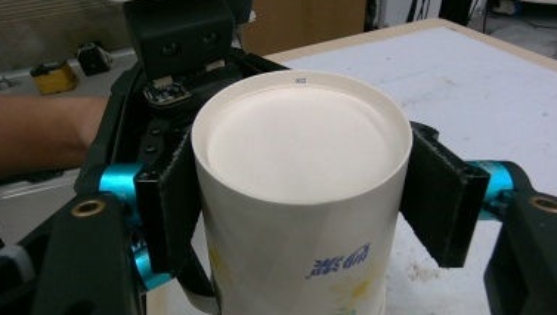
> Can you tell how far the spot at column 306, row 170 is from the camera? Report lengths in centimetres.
approximately 7.7 centimetres
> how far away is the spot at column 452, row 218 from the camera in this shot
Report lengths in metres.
approximately 0.075 metres
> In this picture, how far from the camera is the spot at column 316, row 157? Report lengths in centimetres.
approximately 7.9 centimetres
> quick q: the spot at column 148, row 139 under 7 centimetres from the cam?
no
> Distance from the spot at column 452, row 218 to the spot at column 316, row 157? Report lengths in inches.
approximately 1.3 inches
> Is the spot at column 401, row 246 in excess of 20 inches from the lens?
no
